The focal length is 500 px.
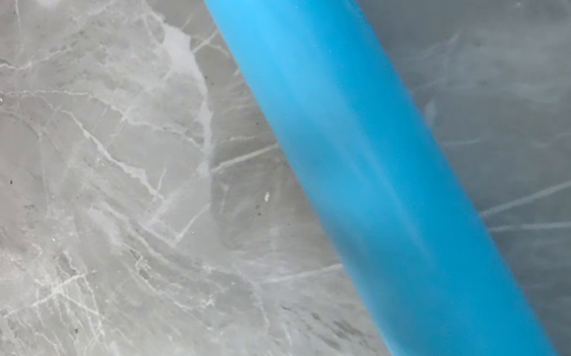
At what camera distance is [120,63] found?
18.2 cm

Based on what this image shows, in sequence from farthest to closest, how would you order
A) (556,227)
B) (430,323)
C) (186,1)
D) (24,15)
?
(24,15), (186,1), (556,227), (430,323)

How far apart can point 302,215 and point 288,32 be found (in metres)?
0.057

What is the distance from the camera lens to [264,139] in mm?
167

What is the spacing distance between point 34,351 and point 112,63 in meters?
0.119

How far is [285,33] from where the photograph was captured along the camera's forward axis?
128 mm

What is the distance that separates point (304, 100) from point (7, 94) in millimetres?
143

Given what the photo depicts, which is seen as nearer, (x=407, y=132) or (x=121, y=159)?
(x=407, y=132)

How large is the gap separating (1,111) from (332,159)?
154 mm

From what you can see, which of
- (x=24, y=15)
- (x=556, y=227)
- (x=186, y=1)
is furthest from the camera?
(x=24, y=15)

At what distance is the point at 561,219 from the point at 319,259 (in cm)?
5.9

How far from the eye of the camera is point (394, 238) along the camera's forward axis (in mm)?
125

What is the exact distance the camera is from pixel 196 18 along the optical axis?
0.174 m

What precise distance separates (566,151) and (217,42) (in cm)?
10.0

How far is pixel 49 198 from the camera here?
7.47 inches

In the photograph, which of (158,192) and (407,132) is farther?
(158,192)

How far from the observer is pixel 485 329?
0.123 m

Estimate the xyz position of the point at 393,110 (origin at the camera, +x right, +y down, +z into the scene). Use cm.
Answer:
(2.3, -1.5, 12.9)

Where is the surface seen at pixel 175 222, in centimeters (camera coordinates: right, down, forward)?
(-4.0, 1.5, 17.4)

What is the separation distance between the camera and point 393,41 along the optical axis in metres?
0.158

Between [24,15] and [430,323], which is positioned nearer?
[430,323]

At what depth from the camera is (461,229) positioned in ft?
0.417

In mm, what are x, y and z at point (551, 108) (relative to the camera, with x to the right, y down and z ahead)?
(62, -16, 148)
